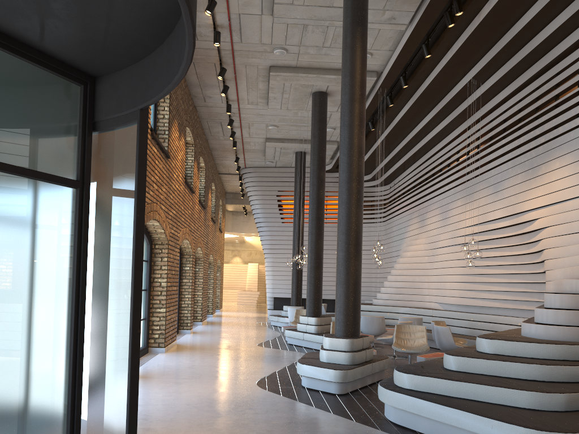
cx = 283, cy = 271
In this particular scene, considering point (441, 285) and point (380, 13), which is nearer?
point (380, 13)

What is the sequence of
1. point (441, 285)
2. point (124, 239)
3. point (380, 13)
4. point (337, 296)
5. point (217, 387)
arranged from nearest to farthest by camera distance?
point (124, 239), point (217, 387), point (337, 296), point (380, 13), point (441, 285)

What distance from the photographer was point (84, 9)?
7.71 feet

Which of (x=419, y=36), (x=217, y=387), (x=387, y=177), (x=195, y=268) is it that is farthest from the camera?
(x=387, y=177)

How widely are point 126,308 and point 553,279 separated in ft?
22.5

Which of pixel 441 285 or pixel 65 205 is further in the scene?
pixel 441 285

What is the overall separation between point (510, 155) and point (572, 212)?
2343 mm

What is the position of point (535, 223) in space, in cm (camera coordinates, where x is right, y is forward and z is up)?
(437, 866, 82)

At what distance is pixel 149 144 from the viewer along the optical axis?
8120 mm

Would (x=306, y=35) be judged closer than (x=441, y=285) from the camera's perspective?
Yes

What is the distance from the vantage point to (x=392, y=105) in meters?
12.4

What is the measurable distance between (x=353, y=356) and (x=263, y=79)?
7339 mm

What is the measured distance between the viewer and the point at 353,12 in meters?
7.30

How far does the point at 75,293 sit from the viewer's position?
10.0 ft

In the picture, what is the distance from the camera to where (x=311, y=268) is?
1162 centimetres

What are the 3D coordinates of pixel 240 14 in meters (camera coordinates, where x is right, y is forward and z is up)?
(-0.75, 8.71, 4.48)

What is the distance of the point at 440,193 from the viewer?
43.3 feet

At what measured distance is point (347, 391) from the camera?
6.70 meters

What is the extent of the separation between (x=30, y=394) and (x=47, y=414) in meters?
0.18

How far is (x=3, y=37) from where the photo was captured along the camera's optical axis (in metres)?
2.61

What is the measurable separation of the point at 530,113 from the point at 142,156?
8.46m

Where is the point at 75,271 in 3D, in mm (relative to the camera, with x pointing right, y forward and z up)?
(-1280, 3064, -4)

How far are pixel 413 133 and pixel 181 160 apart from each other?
6.34m
